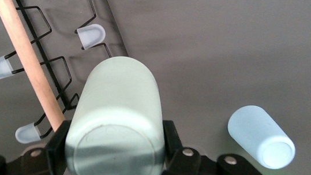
* **the pale blue cup at (260, 136)_width (metres):** 0.064
* **Euclidean distance the sage green cup at (115, 130) to the pale blue cup at (260, 136) (metres):** 0.309
* **the pale blue cup at (260, 136) vs the sage green cup at (115, 130) closest:** sage green cup
